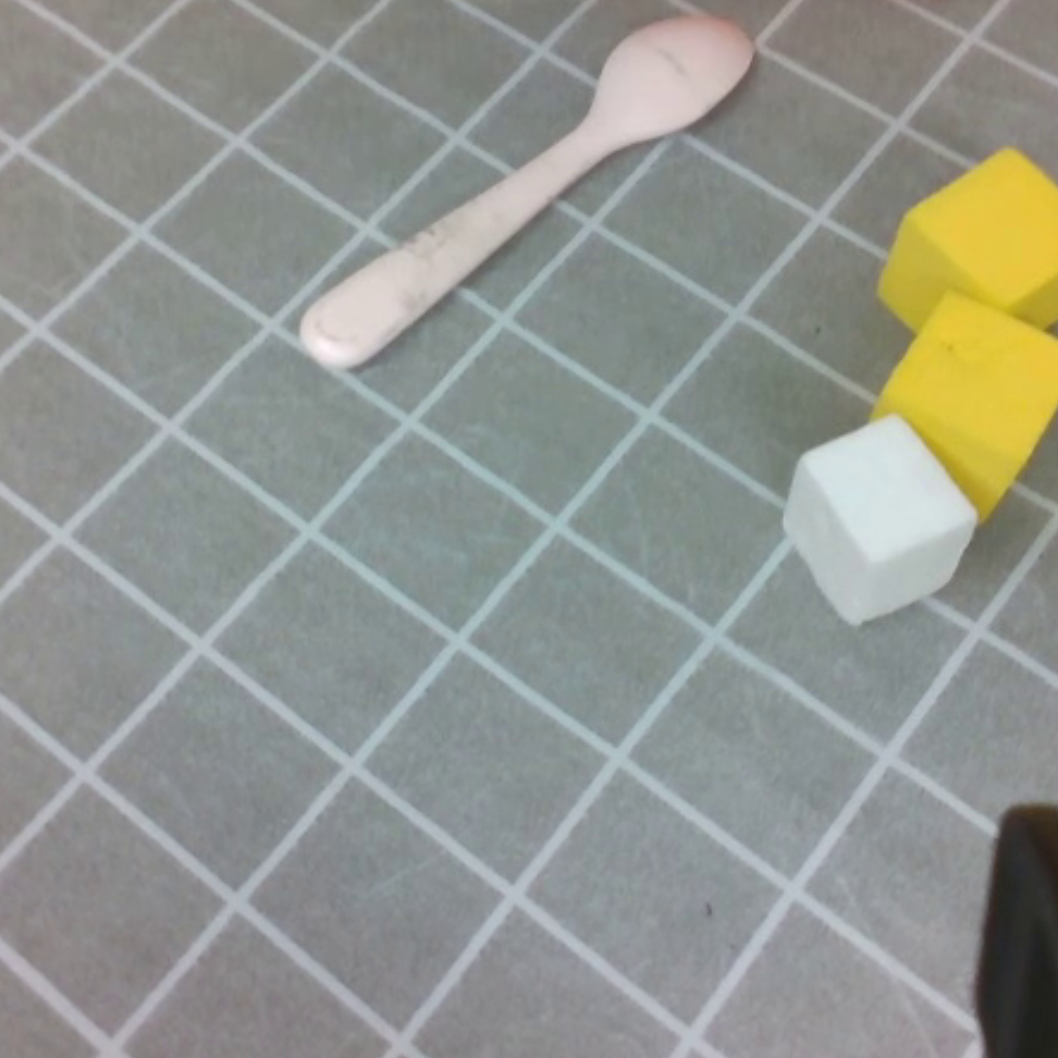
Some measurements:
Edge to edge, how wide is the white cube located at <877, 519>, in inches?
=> 1.6 in
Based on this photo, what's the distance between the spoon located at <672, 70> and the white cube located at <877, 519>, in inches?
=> 6.4 in
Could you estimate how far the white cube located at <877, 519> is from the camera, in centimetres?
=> 33.1 cm
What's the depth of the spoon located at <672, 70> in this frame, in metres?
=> 0.419 m
